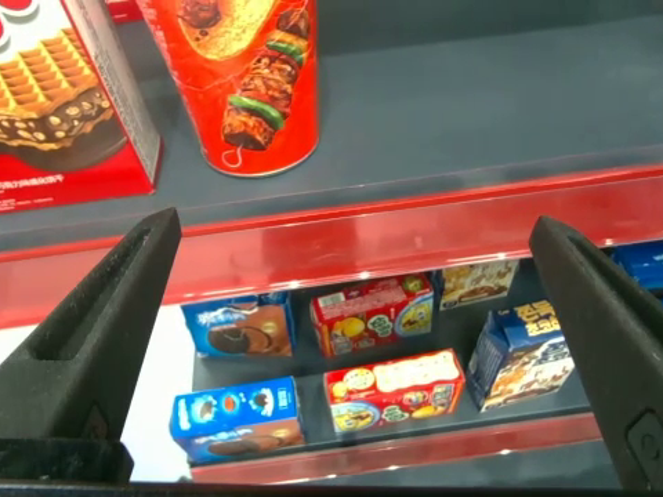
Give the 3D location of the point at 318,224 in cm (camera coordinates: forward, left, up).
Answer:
(21.6, 0.6, 1.1)

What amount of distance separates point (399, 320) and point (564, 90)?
0.366 m

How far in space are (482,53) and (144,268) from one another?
276 millimetres

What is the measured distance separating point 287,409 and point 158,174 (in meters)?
0.315

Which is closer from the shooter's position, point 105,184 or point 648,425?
point 648,425

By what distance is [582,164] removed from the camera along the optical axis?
8.80 inches

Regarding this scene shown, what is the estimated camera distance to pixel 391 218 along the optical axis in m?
0.218

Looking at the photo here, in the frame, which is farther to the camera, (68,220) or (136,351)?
(68,220)

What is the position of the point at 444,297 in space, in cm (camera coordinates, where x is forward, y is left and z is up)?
(61.4, -15.2, -6.6)

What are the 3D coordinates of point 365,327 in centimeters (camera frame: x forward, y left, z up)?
(56.9, -4.2, -10.0)

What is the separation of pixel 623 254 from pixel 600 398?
508 millimetres

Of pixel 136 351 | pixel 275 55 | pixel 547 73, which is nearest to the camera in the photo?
pixel 136 351

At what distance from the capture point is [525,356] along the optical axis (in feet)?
1.491

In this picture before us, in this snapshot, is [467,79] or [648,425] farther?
[467,79]

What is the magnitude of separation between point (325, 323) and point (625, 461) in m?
0.465

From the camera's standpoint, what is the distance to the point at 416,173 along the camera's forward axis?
222mm

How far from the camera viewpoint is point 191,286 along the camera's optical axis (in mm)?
226

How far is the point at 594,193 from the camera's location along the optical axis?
0.224m

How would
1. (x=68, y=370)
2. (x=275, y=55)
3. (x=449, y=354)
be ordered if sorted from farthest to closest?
1. (x=449, y=354)
2. (x=275, y=55)
3. (x=68, y=370)

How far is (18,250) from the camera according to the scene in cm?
21.4

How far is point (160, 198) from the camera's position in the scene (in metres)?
0.226

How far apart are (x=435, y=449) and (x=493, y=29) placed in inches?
17.84

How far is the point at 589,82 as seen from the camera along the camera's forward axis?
268 millimetres
